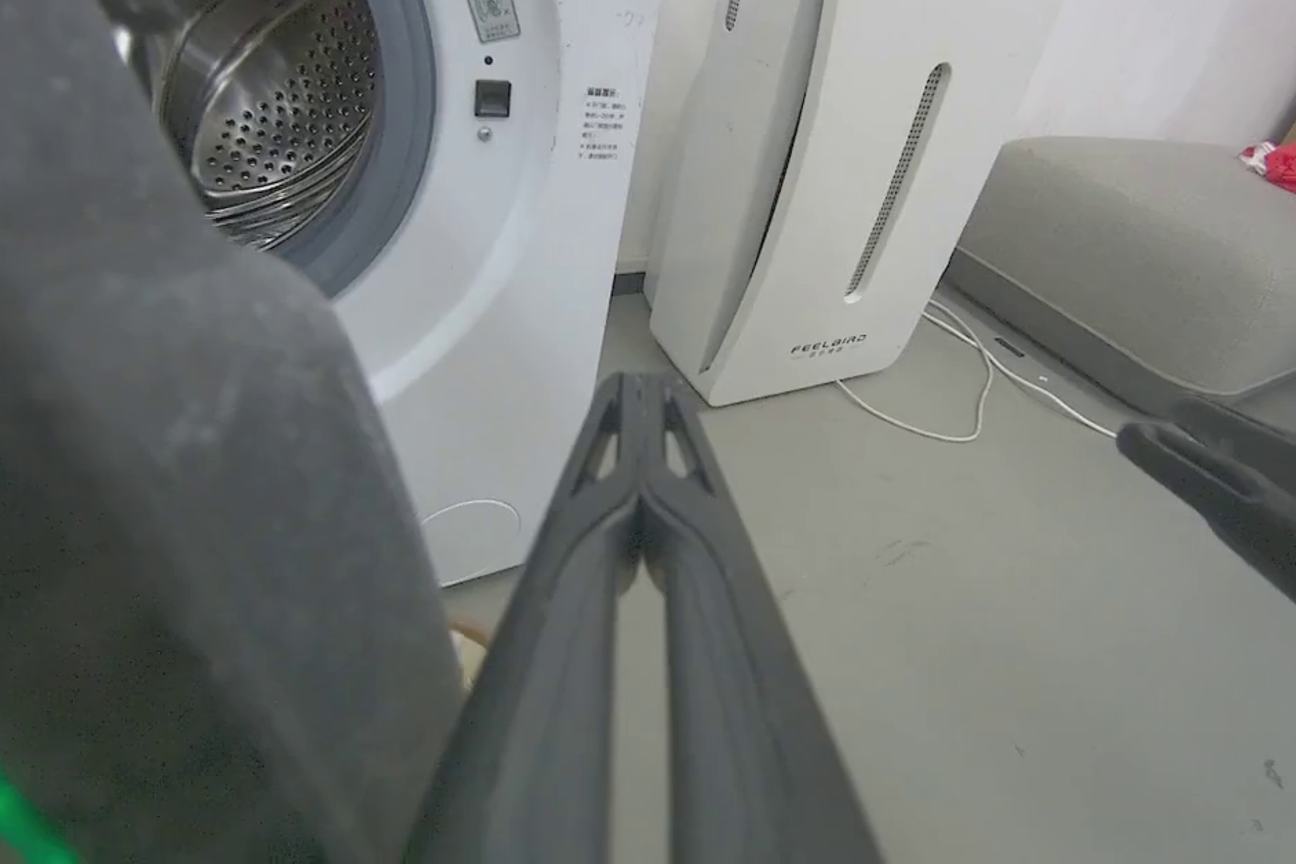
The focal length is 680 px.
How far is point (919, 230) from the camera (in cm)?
89.4
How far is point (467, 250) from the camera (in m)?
0.467
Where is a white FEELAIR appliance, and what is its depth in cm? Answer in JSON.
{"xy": [879, 21], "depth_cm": 67.1}
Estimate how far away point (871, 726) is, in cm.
63.9
